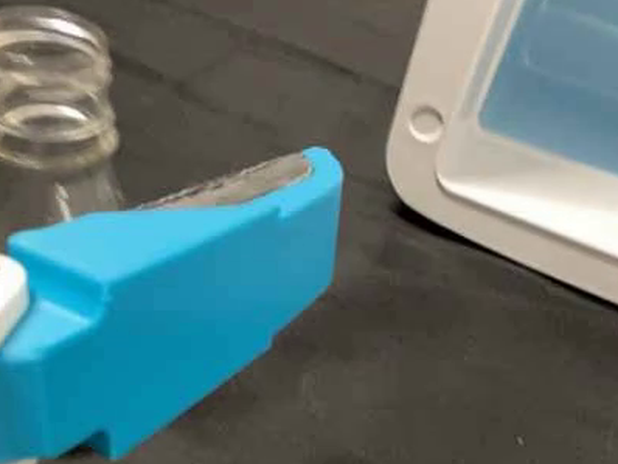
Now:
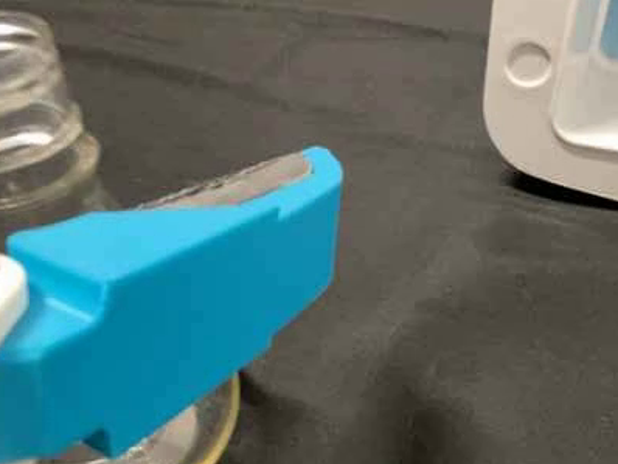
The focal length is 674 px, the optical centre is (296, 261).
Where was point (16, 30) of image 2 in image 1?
[75, 31]
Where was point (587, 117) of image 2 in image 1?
[461, 171]
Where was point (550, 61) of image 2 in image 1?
[442, 123]
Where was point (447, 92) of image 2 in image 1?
[355, 127]
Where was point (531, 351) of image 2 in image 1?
[397, 343]
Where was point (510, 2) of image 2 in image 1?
[420, 72]
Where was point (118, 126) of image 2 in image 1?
hidden
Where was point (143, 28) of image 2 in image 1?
[84, 7]
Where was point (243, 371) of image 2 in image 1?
hidden
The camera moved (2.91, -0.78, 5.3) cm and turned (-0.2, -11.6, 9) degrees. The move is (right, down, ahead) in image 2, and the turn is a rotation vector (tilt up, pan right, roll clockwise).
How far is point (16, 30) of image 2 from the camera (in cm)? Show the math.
Same point in image 1: (75, 31)
Lens distortion: small
With the camera's turn undone = (75, 31) rotated by (0.2, 11.6, -9) degrees = (187, 65)
Disparity in x = 187 - 16 = 171 px
Pixels from centre = 187 - 296 = -109 px
Depth = (focal length * move right - pixels from centre * move ahead) / disparity = (674 * 2.91 - (-109) * 5.3) / 171 = (1961.34 - (-577.7)) / 171 = 2539.04 / 171 = 14.8 cm
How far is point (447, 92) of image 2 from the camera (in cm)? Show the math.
Same point in image 1: (355, 127)
Lens distortion: small
With the camera's turn undone = (355, 127) rotated by (0.2, 11.6, -9) degrees = (473, 101)
Disparity in x = 473 - 447 = 26 px
Pixels from centre = 473 - 296 = 177 px
Depth = (focal length * move right - pixels from centre * move ahead) / disparity = (674 * 2.91 - 177 * 5.3) / 26 = (1961.34 - 938.1) / 26 = 1023.24 / 26 = 39.4 cm
